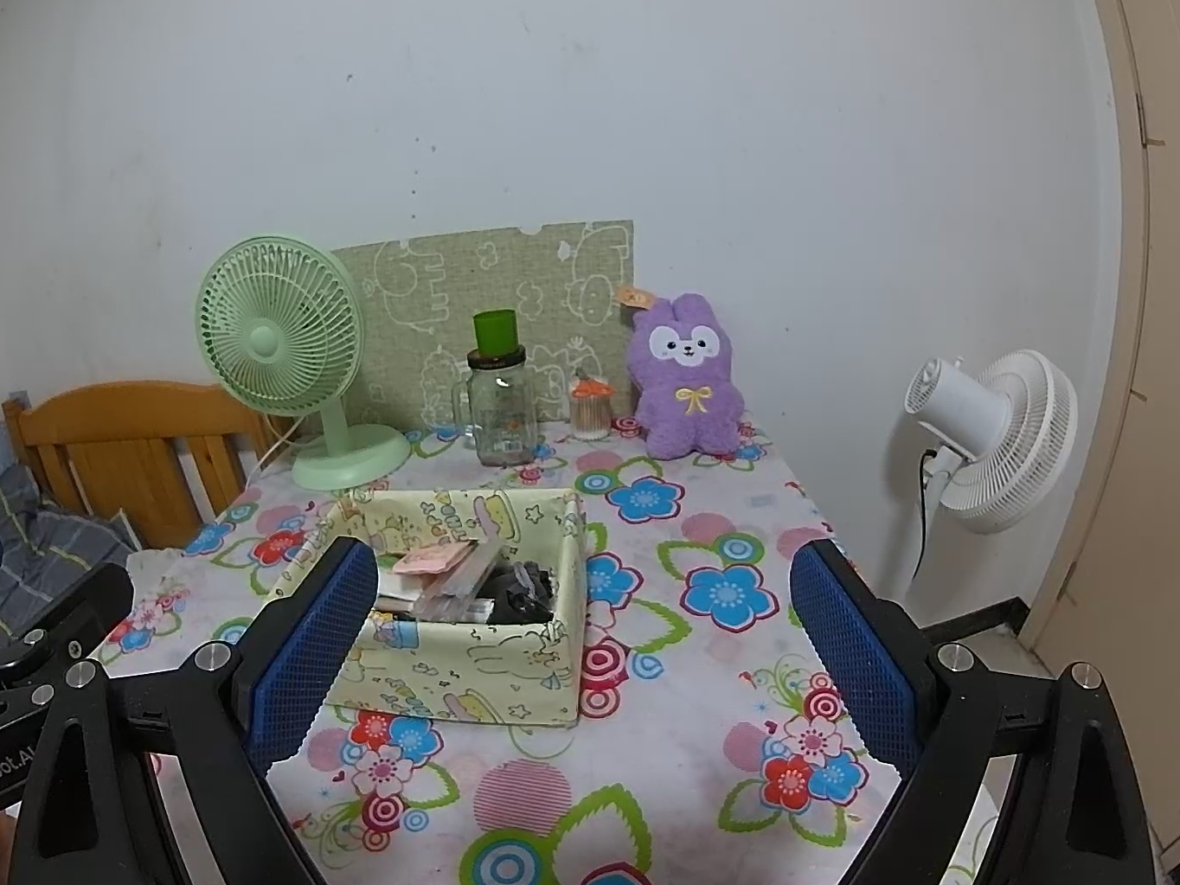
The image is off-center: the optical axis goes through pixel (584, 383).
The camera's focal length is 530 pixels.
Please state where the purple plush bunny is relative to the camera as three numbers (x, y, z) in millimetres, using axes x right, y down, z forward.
123, -55, 662
